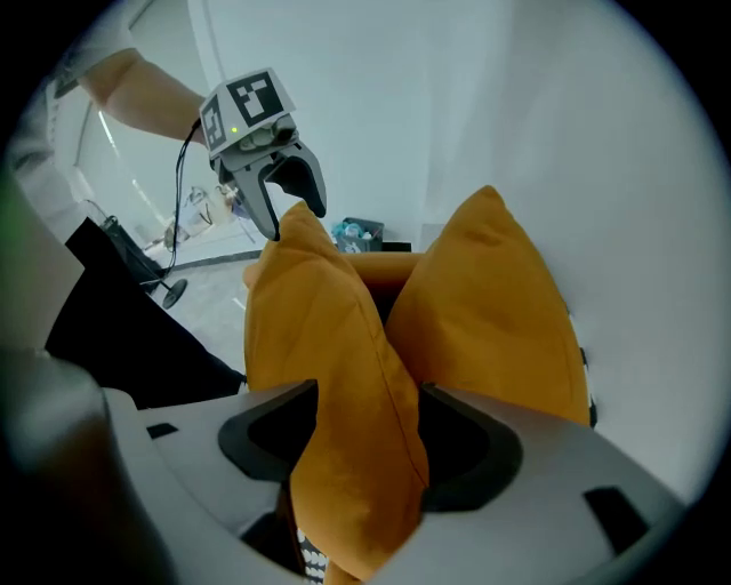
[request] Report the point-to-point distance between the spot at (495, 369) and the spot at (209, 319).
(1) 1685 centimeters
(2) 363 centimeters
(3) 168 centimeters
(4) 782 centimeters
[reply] (3) 168 centimeters
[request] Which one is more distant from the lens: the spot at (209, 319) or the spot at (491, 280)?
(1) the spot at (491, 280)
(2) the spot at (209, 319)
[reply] (2) the spot at (209, 319)
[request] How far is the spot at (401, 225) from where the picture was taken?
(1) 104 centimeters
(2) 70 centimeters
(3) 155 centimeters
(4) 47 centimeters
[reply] (1) 104 centimeters
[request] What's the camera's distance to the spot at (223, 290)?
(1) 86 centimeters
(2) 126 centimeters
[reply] (2) 126 centimeters
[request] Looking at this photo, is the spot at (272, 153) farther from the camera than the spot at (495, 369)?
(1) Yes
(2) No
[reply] (1) Yes
